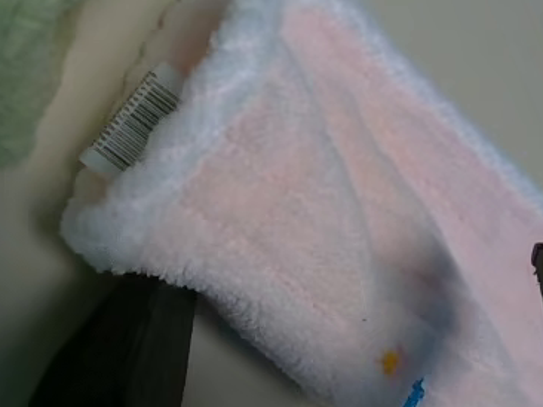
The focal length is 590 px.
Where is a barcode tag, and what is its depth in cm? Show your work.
Position in the image: (116, 150)
Edges: (96, 173), (177, 72)
Size in pixels = √((177 - 96)² + (173 - 72)²) = 129 px
Real size ≈ 2.7 cm
Depth = focal length · real size / size in pixels = 590 · 2.7 / 129 = 12.3 cm
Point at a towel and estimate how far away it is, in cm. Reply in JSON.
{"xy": [315, 189], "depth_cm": 12.1}
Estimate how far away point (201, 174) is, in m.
0.105
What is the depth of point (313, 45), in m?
0.129
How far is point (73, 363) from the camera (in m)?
0.080
